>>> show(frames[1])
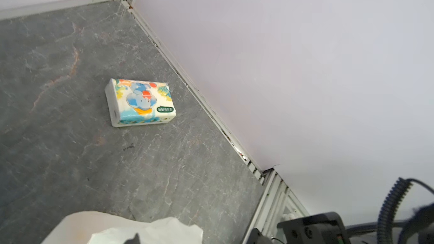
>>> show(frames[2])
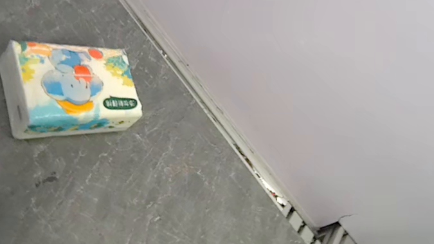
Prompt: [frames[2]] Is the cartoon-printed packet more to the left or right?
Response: left

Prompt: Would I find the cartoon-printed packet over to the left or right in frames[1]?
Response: left

